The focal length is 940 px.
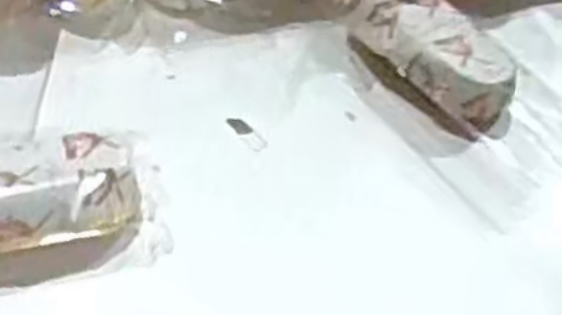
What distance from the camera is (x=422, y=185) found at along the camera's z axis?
2.149ft

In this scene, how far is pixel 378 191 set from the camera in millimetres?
648

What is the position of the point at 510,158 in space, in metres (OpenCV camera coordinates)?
(0.164, 0.001, 0.687)

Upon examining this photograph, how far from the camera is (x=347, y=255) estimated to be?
608 millimetres

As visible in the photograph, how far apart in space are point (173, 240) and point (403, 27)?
0.250m

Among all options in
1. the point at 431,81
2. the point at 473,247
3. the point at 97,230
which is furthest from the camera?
the point at 431,81

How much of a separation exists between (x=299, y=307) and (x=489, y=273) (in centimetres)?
13.0

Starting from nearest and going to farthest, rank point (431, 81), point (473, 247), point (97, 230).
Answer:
point (97, 230) → point (473, 247) → point (431, 81)

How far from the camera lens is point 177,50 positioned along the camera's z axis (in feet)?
2.363

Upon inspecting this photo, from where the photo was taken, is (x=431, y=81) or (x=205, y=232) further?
(x=431, y=81)

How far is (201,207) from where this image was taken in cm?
61.3

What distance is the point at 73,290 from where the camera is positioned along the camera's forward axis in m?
0.558

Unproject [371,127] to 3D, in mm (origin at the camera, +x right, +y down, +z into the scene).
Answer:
(65, -22, 688)

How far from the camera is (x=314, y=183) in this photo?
0.647 meters

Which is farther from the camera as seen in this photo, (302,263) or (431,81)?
(431,81)

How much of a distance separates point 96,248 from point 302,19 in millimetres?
279

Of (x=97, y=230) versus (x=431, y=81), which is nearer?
(x=97, y=230)

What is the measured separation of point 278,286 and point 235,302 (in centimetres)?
3.1

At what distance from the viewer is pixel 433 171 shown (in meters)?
0.665

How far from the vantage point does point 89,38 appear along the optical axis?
2.331 feet

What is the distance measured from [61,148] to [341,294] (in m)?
0.198

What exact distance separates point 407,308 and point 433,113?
17.3cm

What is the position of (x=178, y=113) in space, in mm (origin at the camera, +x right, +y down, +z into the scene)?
(-74, -32, 672)
